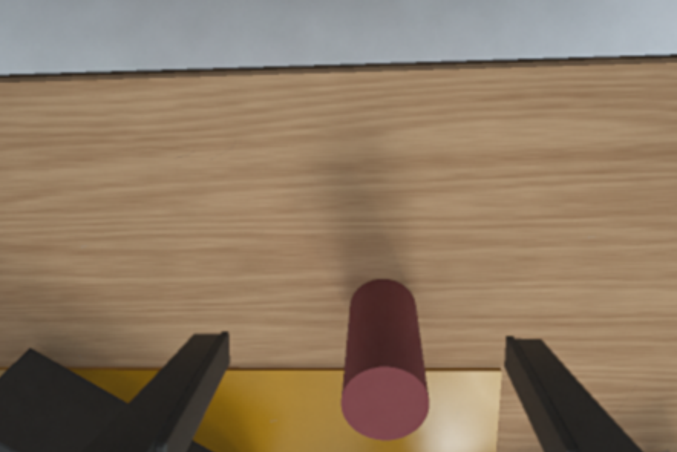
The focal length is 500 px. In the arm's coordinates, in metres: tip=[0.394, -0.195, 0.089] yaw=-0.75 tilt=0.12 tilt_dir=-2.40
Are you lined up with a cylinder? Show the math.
Cylinder: at (383, 363)
Going straight down, the gripper lands at: (371, 194)
Offset right in the image ≈ 0.006 m
Offset up in the image ≈ -0.048 m
Image right, in the arm's axes = (cos(yaw), sin(yaw)) = (cos(-0.75), sin(-0.75)) = (0.732, -0.682)
Image up, in the arm's axes = (-sin(yaw), cos(yaw)) = (0.682, 0.732)
Move = offset right · image right + offset up · image up = 0.006 · (0.732, -0.682) + (-0.048) · (0.682, 0.732) = (-0.028, -0.039) m
Target = tip + move = (0.394, -0.195) + (-0.028, -0.039) = (0.366, -0.234) m
Length of the move = √((-0.028)² + (-0.039)²) = 0.048 m
Lined up (within 0.02 m)? 0.048 ≥ 0.02, so no
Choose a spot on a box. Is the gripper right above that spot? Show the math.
Box: at (42, 442)
Going straight down, the gripper lands at: (371, 194)
Offset right in the image ≈ -0.159 m
Offset up in the image ≈ -0.114 m
Image right, in the arm's axes = (cos(yaw), sin(yaw)) = (cos(-0.75), sin(-0.75)) = (0.732, -0.682)
Image up, in the arm's axes = (-sin(yaw), cos(yaw)) = (0.682, 0.732)
Move = offset right · image right + offset up · image up = -0.159 · (0.732, -0.682) + (-0.114) · (0.682, 0.732) = (-0.194, 0.025) m
Target = tip + move = (0.394, -0.195) + (-0.194, 0.025) = (0.200, -0.170) m
Length of the move = √((-0.194)² + 0.025²) = 0.196 m
Lined up (within 0.02 m)? 0.196 ≥ 0.02, so no
